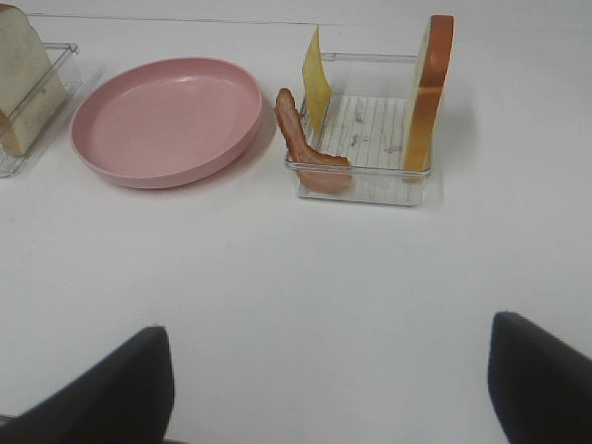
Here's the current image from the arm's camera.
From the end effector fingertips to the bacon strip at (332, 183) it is 13.9 inches.
